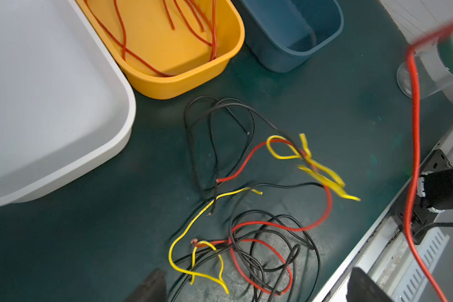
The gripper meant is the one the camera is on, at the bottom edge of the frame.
[INFO] the yellow bin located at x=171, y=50 left or right of hand: left
[INFO] the yellow bin observed depth: 328mm
